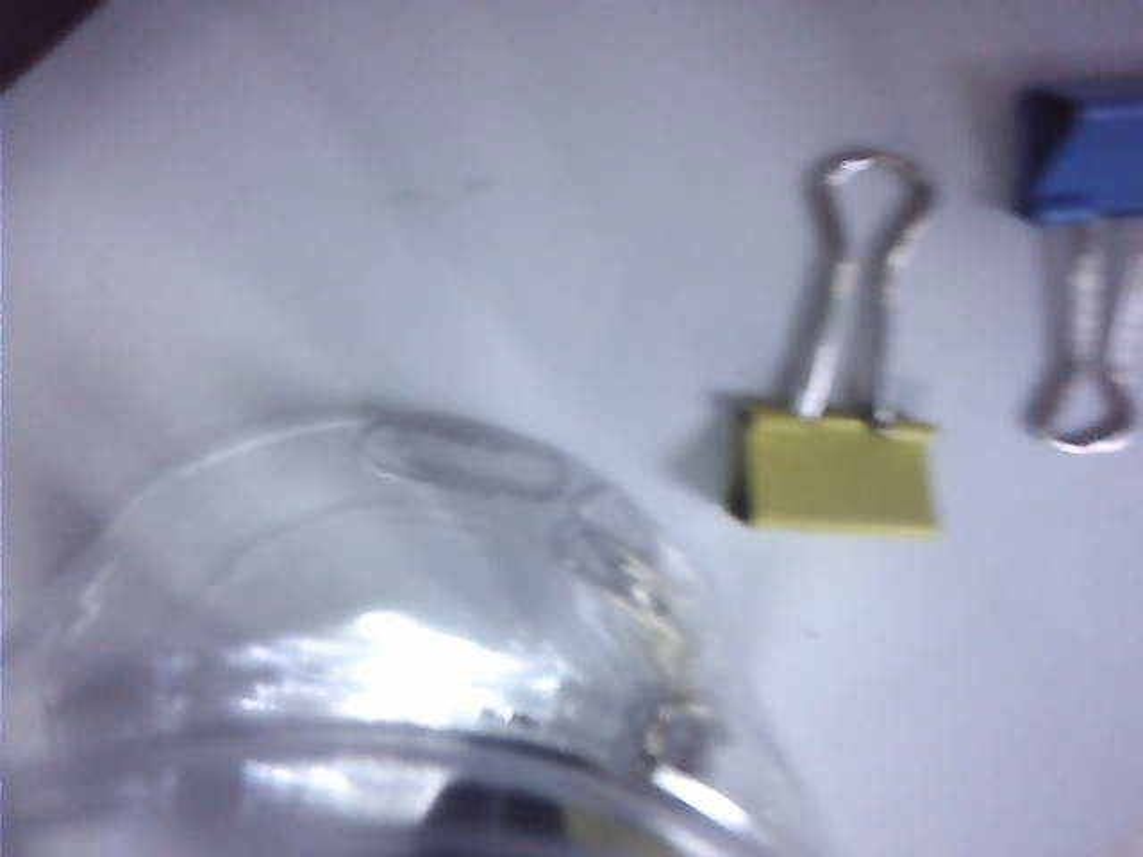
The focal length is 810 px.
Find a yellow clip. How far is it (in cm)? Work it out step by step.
Location: (815, 468)
Opposite edges: (834, 159), (834, 531)
Span in the image = 531 - 159 = 372 px
Actual span ≈ 4.7 cm
Depth = focal length · actual span / span in the image = 810 · 4.7 / 372 = 10.2 cm
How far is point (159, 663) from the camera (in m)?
0.113
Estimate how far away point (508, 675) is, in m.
0.117
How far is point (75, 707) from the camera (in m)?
0.113
